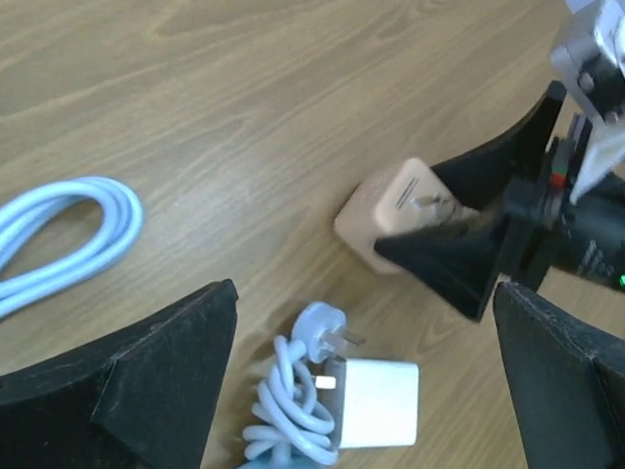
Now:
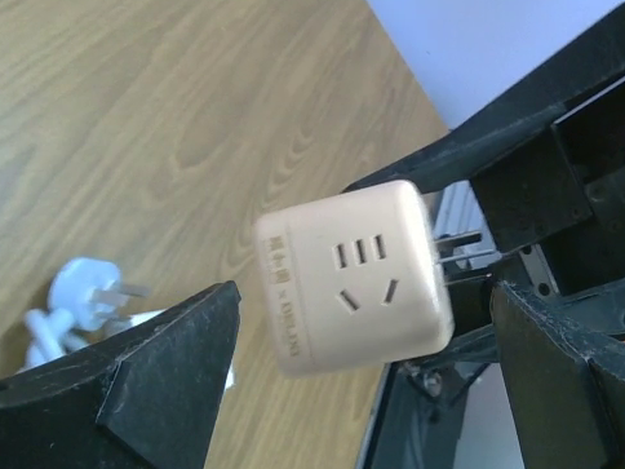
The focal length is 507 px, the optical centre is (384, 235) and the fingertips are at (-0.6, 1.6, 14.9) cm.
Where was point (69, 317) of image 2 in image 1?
[302, 348]
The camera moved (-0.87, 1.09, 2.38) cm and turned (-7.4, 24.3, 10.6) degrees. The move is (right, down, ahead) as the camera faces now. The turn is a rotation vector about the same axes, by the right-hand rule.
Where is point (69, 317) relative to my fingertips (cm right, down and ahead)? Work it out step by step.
In image 1: (302, 348)
Lens distortion: small
With the camera's turn undone = (302, 348) rotated by (7.4, -24.3, -10.6) degrees = (77, 330)
Shift in y = 330 − 317 = 13 px
Pixels from centre = 330 − 235 = 95 px
Depth = (focal length × move down − pixels from centre × move ahead) / shift = (507 × 1.09 − 95 × 2.38) / 13 = (552.63 − 226.1) / 13 = 326.53 / 13 = 25.1 cm
Right of the camera ≈ -15.8 cm
Down from the camera ≈ 4.1 cm
From the fingertips = (right, down, depth) − fingertips = (-15.8, 4.1, 25.1) − (-0.6, 1.6, 14.9) = (-15.2, 2.5, 10.2) cm
Between the fingers? no
